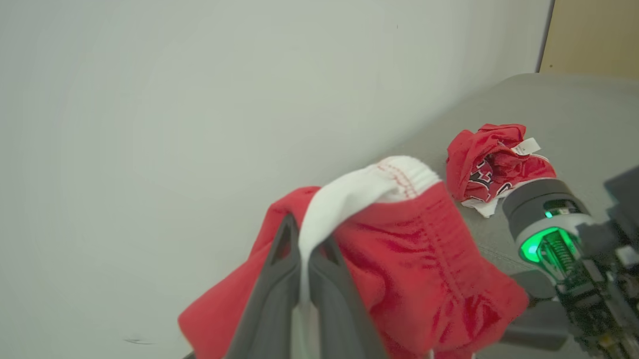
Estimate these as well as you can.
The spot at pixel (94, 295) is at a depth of 0.436 meters.
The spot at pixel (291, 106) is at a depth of 0.574 meters.
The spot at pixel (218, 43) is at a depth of 0.438 meters.
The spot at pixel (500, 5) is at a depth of 1.039 meters.
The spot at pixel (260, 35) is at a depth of 0.479 meters.
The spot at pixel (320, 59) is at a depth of 0.581 meters.
